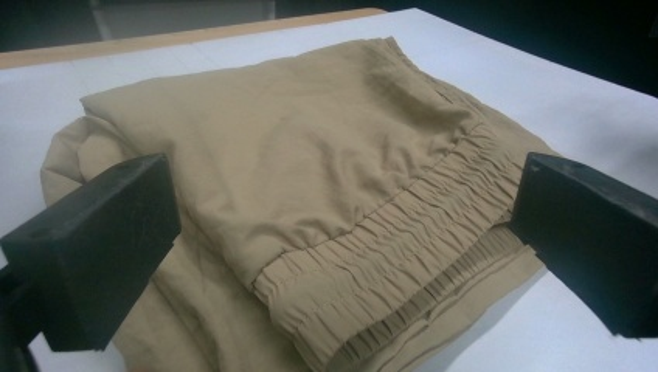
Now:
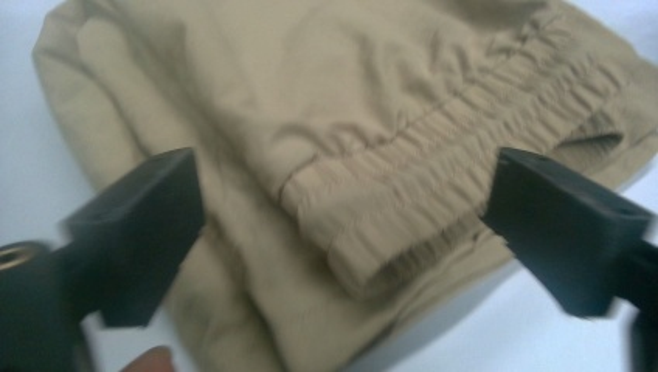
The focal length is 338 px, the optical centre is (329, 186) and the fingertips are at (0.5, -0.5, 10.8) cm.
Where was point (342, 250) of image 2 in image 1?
[306, 334]
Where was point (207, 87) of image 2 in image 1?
[191, 194]
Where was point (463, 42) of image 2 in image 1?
[407, 145]
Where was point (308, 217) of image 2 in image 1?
[276, 306]
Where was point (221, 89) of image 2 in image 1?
[203, 196]
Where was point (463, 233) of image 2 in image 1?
[416, 311]
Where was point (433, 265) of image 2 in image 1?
[391, 343]
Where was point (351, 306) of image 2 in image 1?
out of view
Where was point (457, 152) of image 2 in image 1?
[406, 239]
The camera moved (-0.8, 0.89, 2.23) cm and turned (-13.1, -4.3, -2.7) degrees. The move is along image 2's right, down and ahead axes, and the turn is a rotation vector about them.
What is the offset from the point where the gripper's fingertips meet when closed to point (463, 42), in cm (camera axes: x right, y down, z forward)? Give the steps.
Match in image 1: (407, 145)
Lens distortion: small
With the camera's turn undone = (407, 145) rotated by (13.1, 4.3, 2.7) degrees = (443, 66)
Parallax in y = 66 - 42 = 24 px
Pixels from centre = 66 - 186 = -120 px
Depth = (focal length * move down - pixels from centre * move ahead) / parallax = (338 * 0.89 - (-120) * 2.23) / 24 = (300.82 - (-267.6)) / 24 = 568.42 / 24 = 23.7 cm
Right of the camera = (x - centre x) * depth / focal length = (463 - 329) * 23.7 / 338 = 9.4 cm
Down from the camera = (y - centre y) * depth / focal length = (42 - 186) * 23.7 / 338 = -10.1 cm
From the fingertips = (right, down, depth) - fingertips = (9.4, -10.1, 23.7) - (0.5, -0.5, 10.8) = (8.9, -9.6, 12.9) cm
Between the fingers? no
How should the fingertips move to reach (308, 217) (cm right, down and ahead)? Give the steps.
Match in image 1: (276, 306)
Lens distortion: small
With the camera's turn undone = (276, 306) rotated by (13.1, 4.3, 2.7) degrees = (300, 222)
Parallax in x = 300 - 308 = -8 px, too small to triangulate
Estimated depth ~ 13.3 cm
Right of the camera = (x - centre x) * depth / focal length = (308 - 329) * 13.3 / 338 = -0.8 cm
Down from the camera = (y - centre y) * depth / focal length = (217 - 186) * 13.3 / 338 = 1.2 cm
From the fingertips = (right, down, depth) - fingertips = (-0.8, 1.2, 13.3) - (0.5, -0.5, 10.8) = (-1.3, 1.7, 2.5) cm
Between the fingers? no
